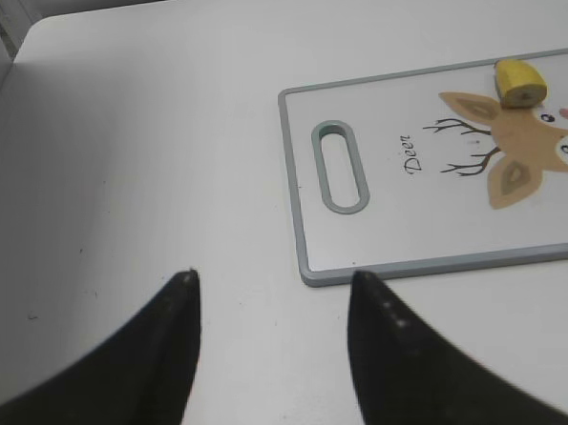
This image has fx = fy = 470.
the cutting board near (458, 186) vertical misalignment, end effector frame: Down 7 centimeters.
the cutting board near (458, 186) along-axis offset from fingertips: 27 centimeters.
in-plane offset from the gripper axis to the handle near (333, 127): Right 6 centimeters / down 4 centimeters.
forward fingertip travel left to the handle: 34 centimeters.
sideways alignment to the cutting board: Right 16 centimeters.
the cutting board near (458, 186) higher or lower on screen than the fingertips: Higher.
